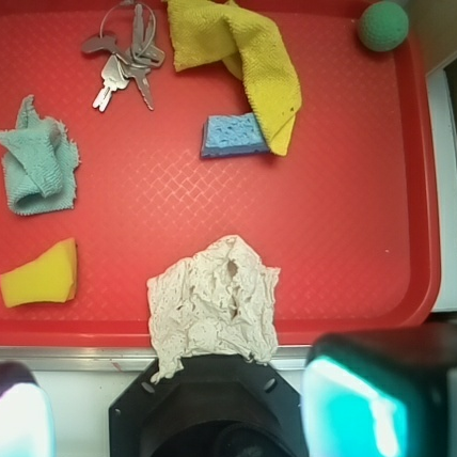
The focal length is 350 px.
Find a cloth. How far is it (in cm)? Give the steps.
Position in the image: (38, 160)
Edge pixels: (3, 161), (76, 146)
Size in pixels = sqrt((76 - 3)**2 + (161 - 146)**2) = 75 px
Physical size ~ 6.1 cm
Depth = focal length * physical size / size in pixels = 350 * 6.1 / 75 = 28.5 cm
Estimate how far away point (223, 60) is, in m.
0.289
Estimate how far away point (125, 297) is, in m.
0.293
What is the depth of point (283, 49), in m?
0.257
